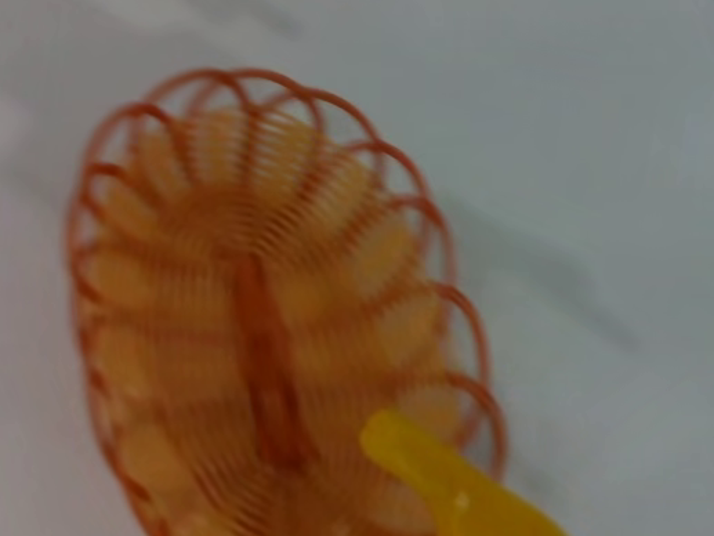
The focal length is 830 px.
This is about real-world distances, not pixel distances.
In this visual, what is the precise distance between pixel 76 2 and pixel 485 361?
21.9 cm

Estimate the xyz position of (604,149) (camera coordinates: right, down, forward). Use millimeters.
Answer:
(112, -54, 382)

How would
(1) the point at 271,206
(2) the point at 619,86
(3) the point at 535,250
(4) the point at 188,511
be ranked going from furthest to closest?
(2) the point at 619,86 > (3) the point at 535,250 > (1) the point at 271,206 > (4) the point at 188,511

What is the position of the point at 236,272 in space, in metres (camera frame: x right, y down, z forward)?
(-0.042, 0.002, 0.291)

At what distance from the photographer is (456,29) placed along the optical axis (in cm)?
39.3

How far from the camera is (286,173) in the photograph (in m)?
0.30

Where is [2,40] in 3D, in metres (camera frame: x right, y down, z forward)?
(-0.138, -0.088, 0.325)

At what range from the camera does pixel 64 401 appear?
26.7cm

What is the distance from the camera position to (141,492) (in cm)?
22.2

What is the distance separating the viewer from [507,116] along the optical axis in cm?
37.6

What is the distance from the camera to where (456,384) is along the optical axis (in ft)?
0.88

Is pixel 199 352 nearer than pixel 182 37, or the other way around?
pixel 199 352

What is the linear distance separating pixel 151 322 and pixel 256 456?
2.13 inches

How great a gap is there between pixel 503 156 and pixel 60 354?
0.20 meters

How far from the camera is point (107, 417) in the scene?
23.0cm

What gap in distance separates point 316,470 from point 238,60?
0.581ft

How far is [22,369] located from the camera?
0.27 metres

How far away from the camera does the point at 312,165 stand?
300mm

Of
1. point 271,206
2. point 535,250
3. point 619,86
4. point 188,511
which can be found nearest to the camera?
point 188,511

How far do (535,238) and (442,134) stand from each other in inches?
2.36

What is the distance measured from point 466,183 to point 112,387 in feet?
0.58

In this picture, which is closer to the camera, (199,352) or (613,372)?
(199,352)

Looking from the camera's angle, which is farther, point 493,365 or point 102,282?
point 493,365
